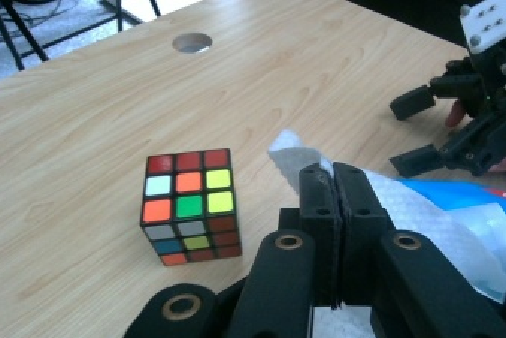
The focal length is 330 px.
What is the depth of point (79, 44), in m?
1.363
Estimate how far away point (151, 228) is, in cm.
18.9
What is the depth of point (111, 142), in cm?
29.7
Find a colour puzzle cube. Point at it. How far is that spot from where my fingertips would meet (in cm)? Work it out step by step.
Where the fingertips would meet: pixel (326, 201), depth ≈ 11.4 cm
Colour puzzle cube: pixel (190, 226), depth ≈ 19.5 cm
Ahead = object depth - fingertip depth = 19.5 - 11.4 = 8.1 cm
Right of the fingertips ≈ -7.5 cm
Down from the fingertips ≈ 2.1 cm
Straight-line distance = √(ahead² + right² + down²) = √(8.1² + (-7.5)² + 2.1²) = 11.2 cm
